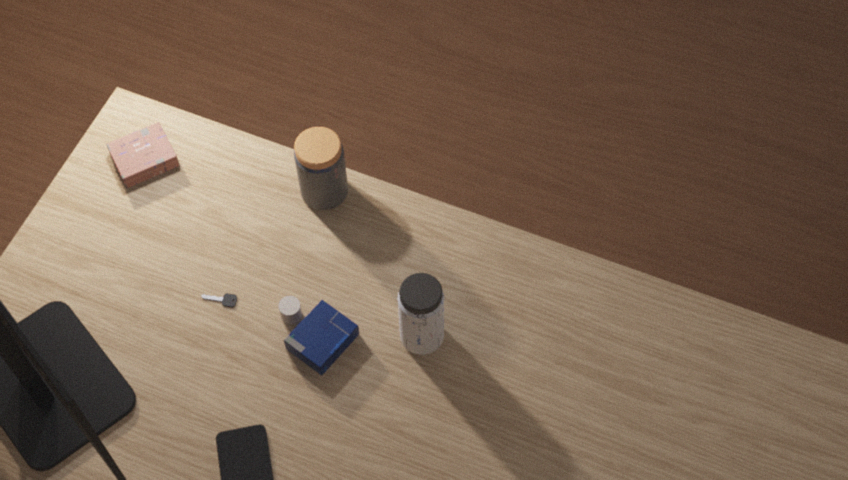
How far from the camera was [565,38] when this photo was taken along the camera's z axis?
2989 millimetres

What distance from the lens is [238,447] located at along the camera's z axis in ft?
5.422

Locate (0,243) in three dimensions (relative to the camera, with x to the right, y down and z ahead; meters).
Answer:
(-0.944, 0.008, 2.712)

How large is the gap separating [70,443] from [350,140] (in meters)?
1.328

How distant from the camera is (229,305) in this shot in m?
1.768

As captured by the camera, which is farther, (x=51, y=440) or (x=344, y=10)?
(x=344, y=10)

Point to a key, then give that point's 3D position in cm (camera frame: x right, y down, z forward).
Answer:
(224, 299), at (-29.1, 8.7, 177.3)

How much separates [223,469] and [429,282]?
375mm

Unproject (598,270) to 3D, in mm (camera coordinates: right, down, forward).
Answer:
(257, 45, 1794)

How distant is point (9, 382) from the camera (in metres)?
1.703

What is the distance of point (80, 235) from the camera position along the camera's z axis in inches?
72.23

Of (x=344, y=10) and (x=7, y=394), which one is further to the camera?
(x=344, y=10)

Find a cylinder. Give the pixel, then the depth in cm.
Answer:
(290, 310), 173.2 cm

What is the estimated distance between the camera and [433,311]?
162.6 centimetres

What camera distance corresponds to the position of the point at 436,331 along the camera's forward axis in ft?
5.497

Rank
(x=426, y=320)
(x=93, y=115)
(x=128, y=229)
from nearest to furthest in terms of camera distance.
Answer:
(x=426, y=320)
(x=128, y=229)
(x=93, y=115)

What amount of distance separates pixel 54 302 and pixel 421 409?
21.96 inches

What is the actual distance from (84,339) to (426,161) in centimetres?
122.4

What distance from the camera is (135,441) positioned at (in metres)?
1.667
